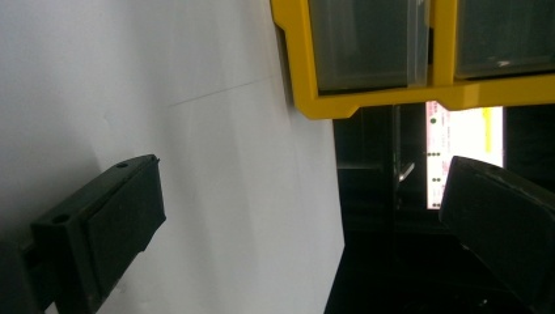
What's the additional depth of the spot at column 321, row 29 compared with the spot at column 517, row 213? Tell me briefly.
14.5 centimetres more distance.
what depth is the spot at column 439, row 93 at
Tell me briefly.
19.0 centimetres.
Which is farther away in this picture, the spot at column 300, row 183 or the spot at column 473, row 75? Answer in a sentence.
The farther one is the spot at column 300, row 183.
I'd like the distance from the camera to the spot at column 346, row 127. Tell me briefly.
161.4 centimetres from the camera.
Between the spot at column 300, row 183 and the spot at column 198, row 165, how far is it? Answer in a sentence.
It comes to 14.8 centimetres.
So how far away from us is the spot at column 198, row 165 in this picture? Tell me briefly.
Somewhere near 13.5 centimetres.
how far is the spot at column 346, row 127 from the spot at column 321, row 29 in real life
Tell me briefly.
144.8 centimetres
